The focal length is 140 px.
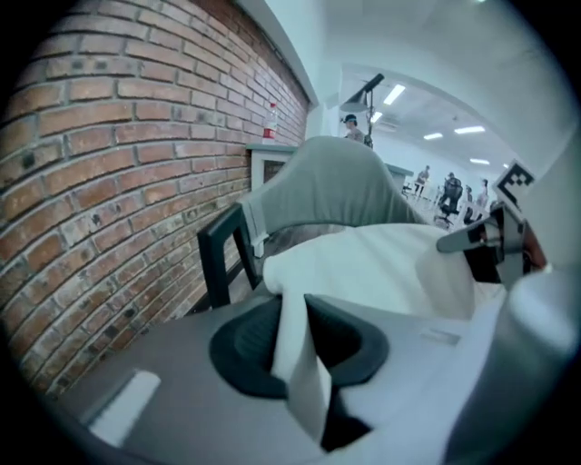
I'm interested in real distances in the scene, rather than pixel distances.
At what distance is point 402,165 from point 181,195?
21.958 ft

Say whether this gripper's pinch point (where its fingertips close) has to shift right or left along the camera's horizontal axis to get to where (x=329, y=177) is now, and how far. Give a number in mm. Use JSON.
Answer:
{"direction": "right", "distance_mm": 105}

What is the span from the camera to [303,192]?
1.205ft

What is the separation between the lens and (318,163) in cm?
35.7

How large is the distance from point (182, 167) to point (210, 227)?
0.38m

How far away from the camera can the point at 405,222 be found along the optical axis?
12.66 inches

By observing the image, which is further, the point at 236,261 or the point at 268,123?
the point at 236,261

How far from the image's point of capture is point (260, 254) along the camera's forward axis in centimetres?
98.4

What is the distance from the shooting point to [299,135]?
1320 millimetres

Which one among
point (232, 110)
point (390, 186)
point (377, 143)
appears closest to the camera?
point (390, 186)

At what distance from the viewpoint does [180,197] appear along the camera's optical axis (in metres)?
0.38

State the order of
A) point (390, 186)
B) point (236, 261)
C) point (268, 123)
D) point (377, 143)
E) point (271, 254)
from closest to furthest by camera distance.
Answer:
1. point (390, 186)
2. point (268, 123)
3. point (236, 261)
4. point (271, 254)
5. point (377, 143)

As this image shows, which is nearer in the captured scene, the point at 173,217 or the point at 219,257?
the point at 219,257

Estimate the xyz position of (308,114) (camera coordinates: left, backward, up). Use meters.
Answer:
(-0.208, -1.394, 1.382)

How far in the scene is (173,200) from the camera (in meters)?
0.36

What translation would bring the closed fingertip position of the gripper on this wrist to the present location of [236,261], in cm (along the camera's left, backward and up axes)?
(35.0, -69.8, -15.9)

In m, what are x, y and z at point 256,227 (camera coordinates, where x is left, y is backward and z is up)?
(0.075, -0.289, 0.000)

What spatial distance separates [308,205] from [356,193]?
15.4 cm

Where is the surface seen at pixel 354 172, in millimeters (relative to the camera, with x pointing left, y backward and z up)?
(-188, -370, 164)

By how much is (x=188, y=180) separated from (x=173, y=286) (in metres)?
0.40

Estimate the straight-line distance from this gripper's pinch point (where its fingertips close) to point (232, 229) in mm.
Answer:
145

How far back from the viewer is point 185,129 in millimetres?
314

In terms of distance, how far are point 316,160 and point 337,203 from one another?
144 mm

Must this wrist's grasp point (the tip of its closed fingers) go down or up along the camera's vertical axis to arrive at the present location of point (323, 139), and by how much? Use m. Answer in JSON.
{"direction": "up", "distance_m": 0.306}

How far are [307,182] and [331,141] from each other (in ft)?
0.48

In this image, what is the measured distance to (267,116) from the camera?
0.58 metres
